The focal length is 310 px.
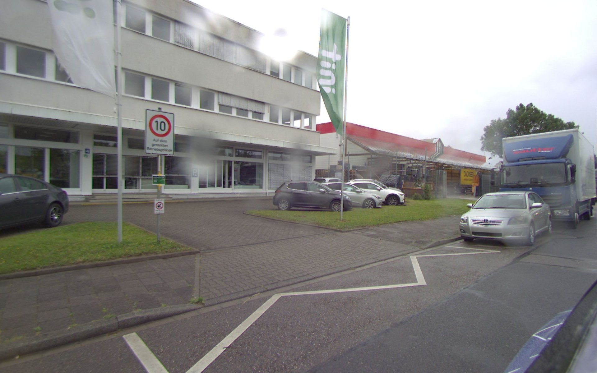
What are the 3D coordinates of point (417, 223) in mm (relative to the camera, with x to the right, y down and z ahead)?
(4609, 1467, 11536)

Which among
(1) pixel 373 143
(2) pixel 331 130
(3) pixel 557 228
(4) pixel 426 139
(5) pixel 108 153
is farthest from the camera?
(4) pixel 426 139

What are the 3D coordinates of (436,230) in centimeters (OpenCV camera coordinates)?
(468, 151, 1018)

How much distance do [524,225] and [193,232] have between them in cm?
880

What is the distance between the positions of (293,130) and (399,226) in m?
17.1

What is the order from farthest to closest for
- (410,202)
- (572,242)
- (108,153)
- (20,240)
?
(410,202), (108,153), (572,242), (20,240)

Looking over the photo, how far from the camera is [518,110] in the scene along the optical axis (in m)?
36.0

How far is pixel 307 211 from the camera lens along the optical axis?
45.4ft

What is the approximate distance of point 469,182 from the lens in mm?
47479

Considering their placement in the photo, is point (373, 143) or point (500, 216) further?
point (373, 143)

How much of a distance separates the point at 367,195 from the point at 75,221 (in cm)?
1297

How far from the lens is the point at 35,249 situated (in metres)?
5.82

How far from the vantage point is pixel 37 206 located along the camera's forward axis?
8.25 m

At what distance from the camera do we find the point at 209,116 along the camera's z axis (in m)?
20.9

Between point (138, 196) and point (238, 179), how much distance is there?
8310mm

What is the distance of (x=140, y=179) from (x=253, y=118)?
9.19 m

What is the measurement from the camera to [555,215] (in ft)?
36.7

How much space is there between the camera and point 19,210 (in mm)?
7687

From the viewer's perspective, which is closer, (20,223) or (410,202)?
(20,223)

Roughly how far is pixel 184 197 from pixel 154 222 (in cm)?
1006

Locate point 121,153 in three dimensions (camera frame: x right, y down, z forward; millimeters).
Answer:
(-3580, -595, 6390)

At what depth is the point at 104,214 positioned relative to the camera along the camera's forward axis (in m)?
11.7
